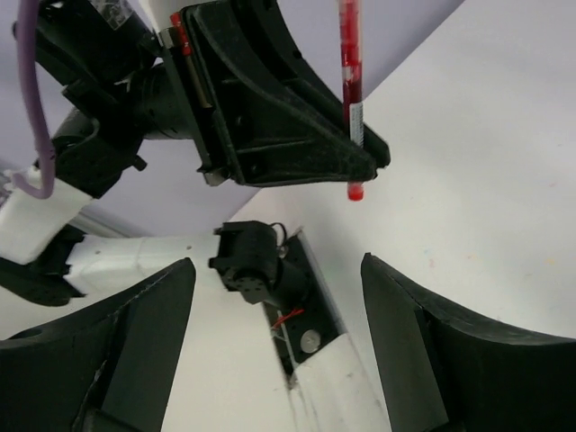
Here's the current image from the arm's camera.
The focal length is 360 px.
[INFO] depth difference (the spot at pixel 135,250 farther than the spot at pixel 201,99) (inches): 9.3
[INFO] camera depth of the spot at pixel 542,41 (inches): 17.2
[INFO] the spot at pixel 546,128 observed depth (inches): 14.9
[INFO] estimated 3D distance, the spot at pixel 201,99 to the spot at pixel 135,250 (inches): 11.6
